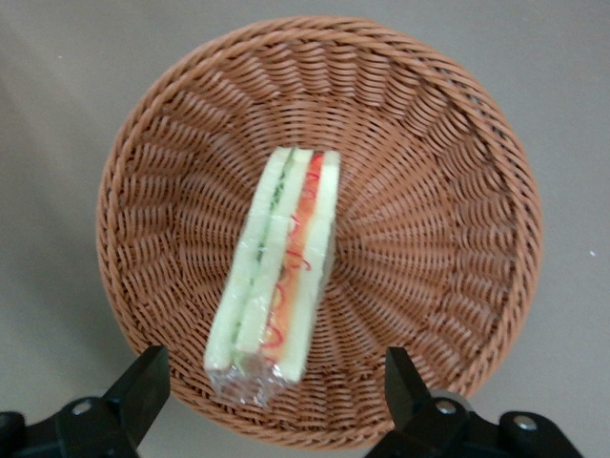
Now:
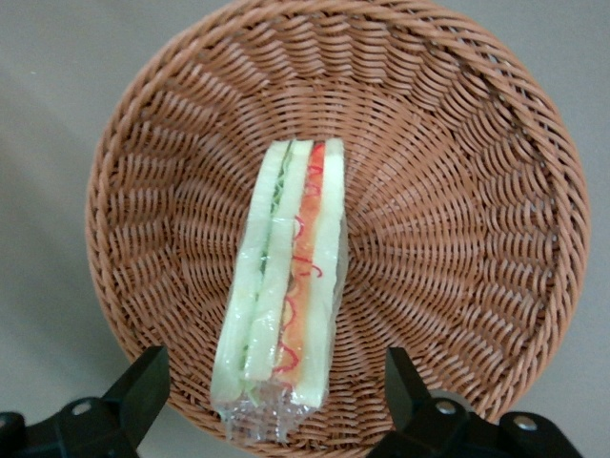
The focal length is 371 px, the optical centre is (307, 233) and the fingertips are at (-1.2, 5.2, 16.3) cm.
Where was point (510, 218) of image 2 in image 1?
[478, 238]
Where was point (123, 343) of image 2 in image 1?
[119, 315]
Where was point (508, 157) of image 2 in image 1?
[481, 185]
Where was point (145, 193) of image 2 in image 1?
[155, 180]
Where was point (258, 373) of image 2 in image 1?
[248, 346]
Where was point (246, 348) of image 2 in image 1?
[238, 324]
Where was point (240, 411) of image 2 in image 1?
[230, 377]
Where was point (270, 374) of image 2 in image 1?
[258, 347]
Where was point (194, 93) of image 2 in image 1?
[212, 95]
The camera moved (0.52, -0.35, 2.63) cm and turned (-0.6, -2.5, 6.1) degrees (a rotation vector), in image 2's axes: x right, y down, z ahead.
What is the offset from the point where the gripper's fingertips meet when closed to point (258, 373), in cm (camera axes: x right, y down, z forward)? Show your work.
Same point in image 1: (248, 346)
Lens distortion: small
Without the rotation = (248, 346) rotated by (0.6, 2.5, -6.1) degrees = (277, 346)
Parallax in y = 346 − 373 = -27 px
Pixels from centre = 346 − 233 = 113 px
Depth = (focal length × move down − pixels from centre × move ahead) / parallax = (371 × (-0.35) − 113 × 2.63) / (-27) = (-129.85 − 297.19) / (-27) = -427.04 / (-27) = 15.8 cm
Right of the camera = (x − centre x) × depth / focal length = (258 − 307) × 15.8 / 371 = -2.1 cm
Down from the camera = (y − centre y) × depth / focal length = (373 − 233) × 15.8 / 371 = 6.0 cm
From the fingertips = (right, down, depth) − fingertips = (-2.1, 6.0, 15.8) − (-1.2, 5.2, 16.3) = (-0.9, 0.8, -0.5) cm
Is that point where the fingertips would close? yes
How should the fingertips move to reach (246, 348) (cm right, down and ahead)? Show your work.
Same point in image 1: (238, 324)
Lens distortion: small
Without the rotation = (238, 324) rotated by (0.6, 2.5, -6.1) degrees = (264, 325)
Parallax in y = 325 − 348 = -23 px
Pixels from centre = 325 − 233 = 92 px
Depth = (focal length × move down − pixels from centre × move ahead) / parallax = (371 × (-0.35) − 92 × 2.63) / (-23) = (-129.85 − 241.96) / (-23) = -371.81 / (-23) = 16.2 cm
Right of the camera = (x − centre x) × depth / focal length = (246 − 307) × 16.2 / 371 = -2.7 cm
Down from the camera = (y − centre y) × depth / focal length = (348 − 233) × 16.2 / 371 = 5.0 cm
From the fingertips = (right, down, depth) − fingertips = (-2.7, 5.0, 16.2) − (-1.2, 5.2, 16.3) = (-1.5, -0.2, -0.1) cm
Is that point where the fingertips would close? yes
